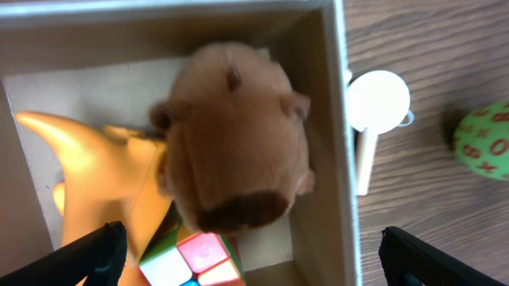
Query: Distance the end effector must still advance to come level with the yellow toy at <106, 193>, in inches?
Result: Counting only the direction the gripper points, the yellow toy at <106, 193> is ahead of the jaw tips by 1.4 in.
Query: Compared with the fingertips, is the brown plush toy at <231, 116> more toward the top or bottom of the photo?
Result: The brown plush toy at <231, 116> is nearer the top of the photo than the fingertips.
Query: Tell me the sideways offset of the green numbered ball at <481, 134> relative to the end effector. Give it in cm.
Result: For the fingers to line up with the green numbered ball at <481, 134>, the hand should shift 18.3 cm to the right.
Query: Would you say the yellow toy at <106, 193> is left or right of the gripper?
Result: Relative to my fingers, the yellow toy at <106, 193> is on my left.
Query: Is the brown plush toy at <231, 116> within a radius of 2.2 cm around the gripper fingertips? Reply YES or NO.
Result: NO
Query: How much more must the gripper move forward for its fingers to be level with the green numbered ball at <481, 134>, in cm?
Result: The approach depth from the fingertips to the green numbered ball at <481, 134> is about 11.9 cm.
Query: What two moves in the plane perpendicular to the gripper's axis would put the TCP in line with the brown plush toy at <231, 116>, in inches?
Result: To center the brown plush toy at <231, 116> on the tool axis, the gripper moves 0.4 in to the left and 1.4 in up.
